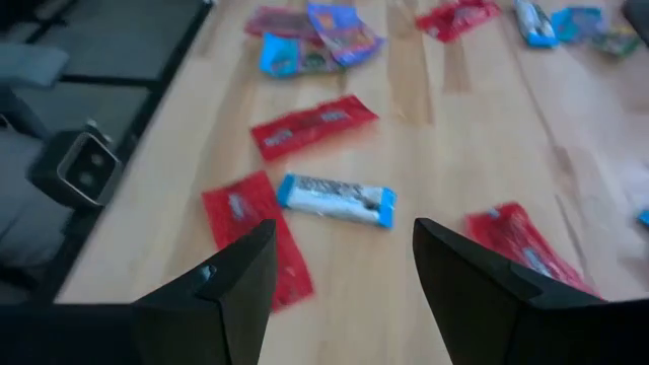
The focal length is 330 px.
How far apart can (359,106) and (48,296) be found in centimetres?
28.7

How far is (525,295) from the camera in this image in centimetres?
6.0

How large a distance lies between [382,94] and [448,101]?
0.065m

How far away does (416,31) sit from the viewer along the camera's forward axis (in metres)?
0.397

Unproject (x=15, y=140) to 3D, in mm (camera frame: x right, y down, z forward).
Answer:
(-510, -64, 541)

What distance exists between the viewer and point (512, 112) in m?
0.316

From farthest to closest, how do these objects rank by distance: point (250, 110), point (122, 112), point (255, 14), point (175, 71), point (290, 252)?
1. point (122, 112)
2. point (255, 14)
3. point (175, 71)
4. point (250, 110)
5. point (290, 252)

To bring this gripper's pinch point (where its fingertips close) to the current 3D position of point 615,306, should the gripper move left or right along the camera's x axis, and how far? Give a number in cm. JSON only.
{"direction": "right", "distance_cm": 2.9}

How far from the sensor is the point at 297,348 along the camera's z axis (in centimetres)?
20.5

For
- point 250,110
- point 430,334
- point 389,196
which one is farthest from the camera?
point 250,110

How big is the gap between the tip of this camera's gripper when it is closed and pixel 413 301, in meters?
0.135

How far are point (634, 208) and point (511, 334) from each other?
28.0 centimetres

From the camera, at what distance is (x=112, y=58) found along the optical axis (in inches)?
68.56

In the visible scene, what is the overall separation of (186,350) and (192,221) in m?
0.228

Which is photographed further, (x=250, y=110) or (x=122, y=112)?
(x=122, y=112)

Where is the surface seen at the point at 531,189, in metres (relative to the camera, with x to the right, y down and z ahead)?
(0.169, 0.008, 0.266)

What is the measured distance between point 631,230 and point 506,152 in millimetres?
102

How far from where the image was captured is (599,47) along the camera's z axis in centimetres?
35.9

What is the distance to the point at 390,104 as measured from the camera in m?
0.327

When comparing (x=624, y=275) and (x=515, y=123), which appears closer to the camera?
(x=624, y=275)

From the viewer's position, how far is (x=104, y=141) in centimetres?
26.7

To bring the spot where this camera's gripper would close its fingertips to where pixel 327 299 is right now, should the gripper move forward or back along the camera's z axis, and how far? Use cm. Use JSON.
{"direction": "forward", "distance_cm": 11.2}

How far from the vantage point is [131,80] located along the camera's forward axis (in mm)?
1617

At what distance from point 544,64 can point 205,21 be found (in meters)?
0.405

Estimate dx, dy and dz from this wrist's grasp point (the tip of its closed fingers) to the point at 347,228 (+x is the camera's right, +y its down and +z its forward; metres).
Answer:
(0.008, 0.019, 0.142)

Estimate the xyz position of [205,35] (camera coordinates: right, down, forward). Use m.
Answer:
(-0.145, -0.176, 0.403)
